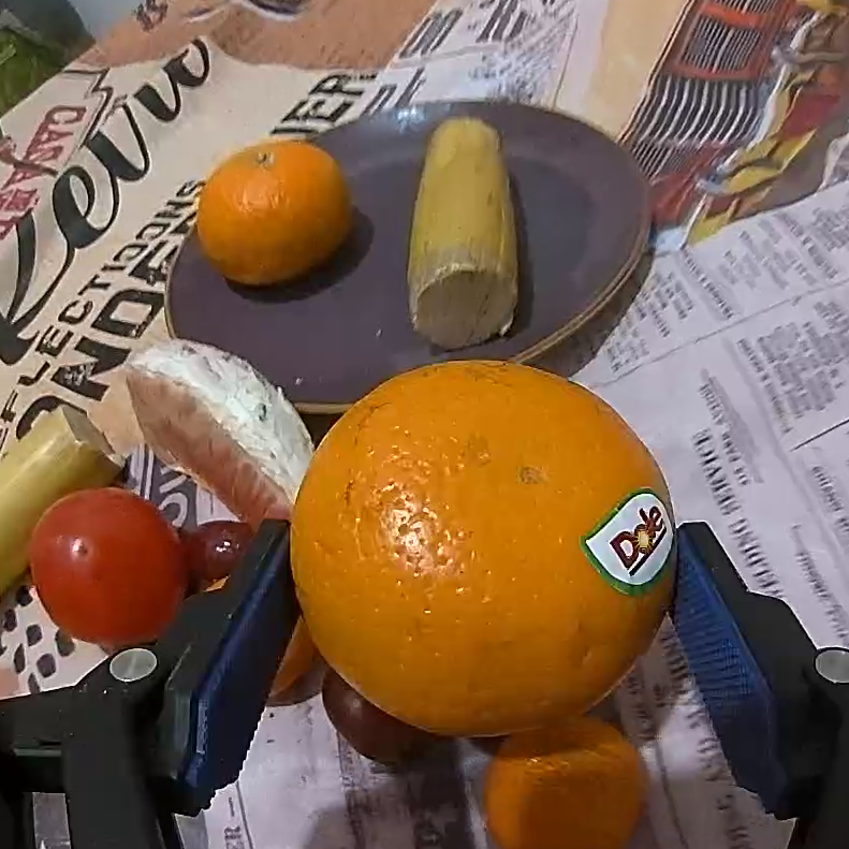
### Could a parallel gripper set to 10 centimeters close around the large orange at 484,549?
Yes.

### how far away is the dark plate from the camera in this shot
(Unit: cm)
23.6 centimeters.

### Could you estimate how far the large orange at 484,549 is from the camera in cm?
9.0 centimeters.

